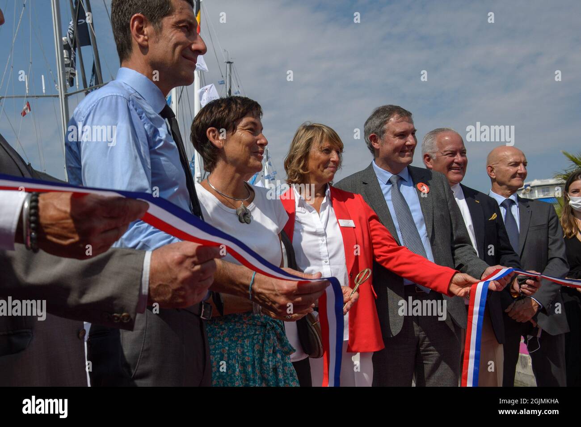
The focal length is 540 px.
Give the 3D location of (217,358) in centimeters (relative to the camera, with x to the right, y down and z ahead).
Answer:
(-36, 72, 266)

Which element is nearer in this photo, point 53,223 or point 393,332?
point 53,223

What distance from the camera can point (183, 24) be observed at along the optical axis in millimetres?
2352

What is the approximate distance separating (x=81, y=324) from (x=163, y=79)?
1.08m

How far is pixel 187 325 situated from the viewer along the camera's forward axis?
203 cm

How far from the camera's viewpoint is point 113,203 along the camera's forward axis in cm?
122

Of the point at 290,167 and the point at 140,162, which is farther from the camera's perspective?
the point at 290,167

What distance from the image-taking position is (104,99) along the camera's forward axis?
6.52ft

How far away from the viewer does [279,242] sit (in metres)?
3.03

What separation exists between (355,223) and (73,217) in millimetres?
2861

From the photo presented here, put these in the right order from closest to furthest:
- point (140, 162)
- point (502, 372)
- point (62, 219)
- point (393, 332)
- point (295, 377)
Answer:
point (62, 219) < point (140, 162) < point (295, 377) < point (393, 332) < point (502, 372)

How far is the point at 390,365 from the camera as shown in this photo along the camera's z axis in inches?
150

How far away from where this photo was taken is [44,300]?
1.52m

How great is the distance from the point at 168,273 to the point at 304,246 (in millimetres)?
2308

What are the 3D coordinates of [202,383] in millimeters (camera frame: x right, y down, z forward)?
(-352, 680, 2148)

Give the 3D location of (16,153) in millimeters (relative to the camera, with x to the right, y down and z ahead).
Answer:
(-944, -208, 1851)

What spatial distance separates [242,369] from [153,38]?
1607 mm

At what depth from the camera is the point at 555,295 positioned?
15.8ft

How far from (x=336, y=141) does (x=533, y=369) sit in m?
3.07

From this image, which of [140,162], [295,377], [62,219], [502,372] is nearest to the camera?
[62,219]

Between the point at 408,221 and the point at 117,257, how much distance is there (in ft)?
9.78

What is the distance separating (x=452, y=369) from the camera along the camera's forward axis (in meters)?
3.82

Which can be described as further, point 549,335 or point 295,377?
point 549,335
